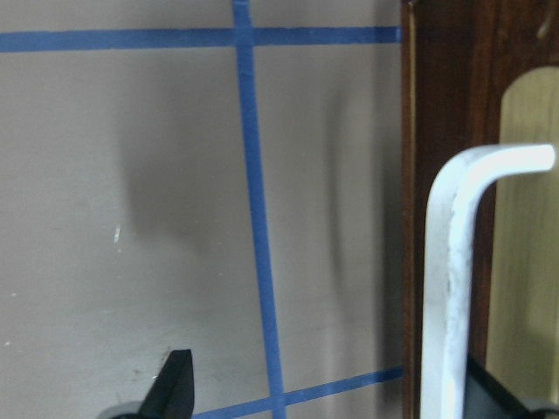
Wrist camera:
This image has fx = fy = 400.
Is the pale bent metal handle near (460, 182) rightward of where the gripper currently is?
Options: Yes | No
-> Yes
